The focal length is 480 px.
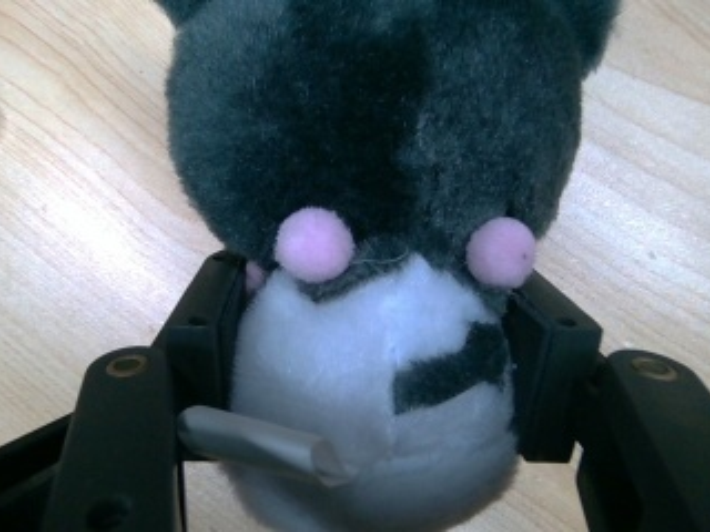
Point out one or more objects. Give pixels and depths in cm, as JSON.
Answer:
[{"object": "small plush toy", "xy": [373, 222], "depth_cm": 7.5}]

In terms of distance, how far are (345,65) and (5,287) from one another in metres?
0.15

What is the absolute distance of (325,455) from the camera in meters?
0.07

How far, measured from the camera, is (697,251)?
154 millimetres

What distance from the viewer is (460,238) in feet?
0.26

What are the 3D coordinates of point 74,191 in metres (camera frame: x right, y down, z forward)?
(-0.094, -0.025, 0.155)

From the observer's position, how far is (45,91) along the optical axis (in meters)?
0.15

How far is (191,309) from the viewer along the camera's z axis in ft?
0.26

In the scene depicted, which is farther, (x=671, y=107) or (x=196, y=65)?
(x=671, y=107)

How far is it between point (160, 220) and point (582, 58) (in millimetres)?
127

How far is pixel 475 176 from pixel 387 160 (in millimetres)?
14

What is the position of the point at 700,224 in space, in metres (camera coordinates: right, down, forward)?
(0.105, -0.013, 0.154)

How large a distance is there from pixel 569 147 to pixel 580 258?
0.08 metres

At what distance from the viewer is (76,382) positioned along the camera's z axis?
0.15 m

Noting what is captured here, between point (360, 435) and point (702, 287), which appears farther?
point (702, 287)

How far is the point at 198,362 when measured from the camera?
0.248 feet

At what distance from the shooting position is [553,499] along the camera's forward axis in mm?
155

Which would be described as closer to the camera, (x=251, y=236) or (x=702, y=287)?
(x=251, y=236)
